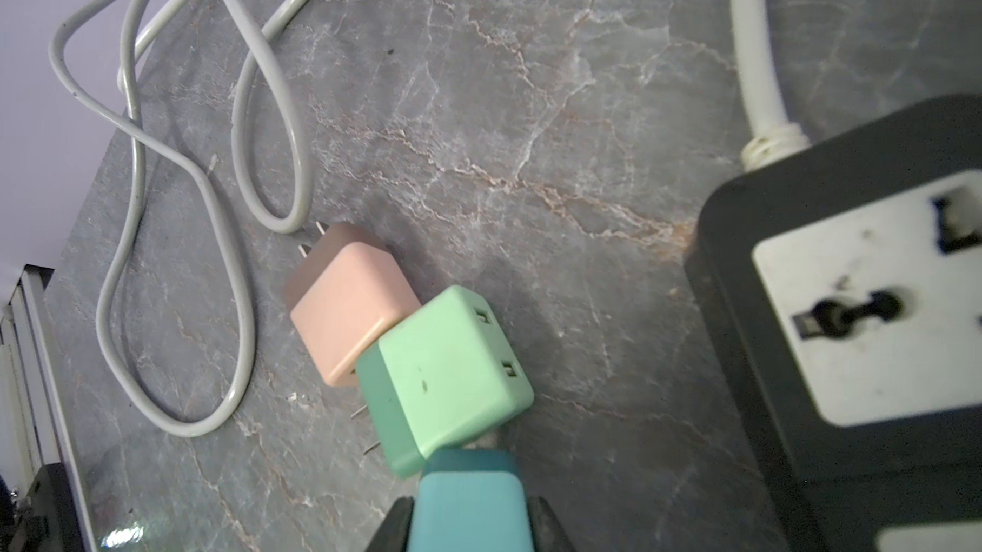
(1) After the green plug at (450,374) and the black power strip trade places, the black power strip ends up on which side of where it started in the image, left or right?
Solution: Left.
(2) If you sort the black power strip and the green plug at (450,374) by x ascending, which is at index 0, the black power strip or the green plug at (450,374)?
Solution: The green plug.
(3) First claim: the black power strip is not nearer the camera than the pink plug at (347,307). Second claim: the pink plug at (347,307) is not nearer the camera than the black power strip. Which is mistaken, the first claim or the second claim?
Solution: The first claim.
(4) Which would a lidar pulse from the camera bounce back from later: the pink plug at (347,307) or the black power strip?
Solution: The pink plug.
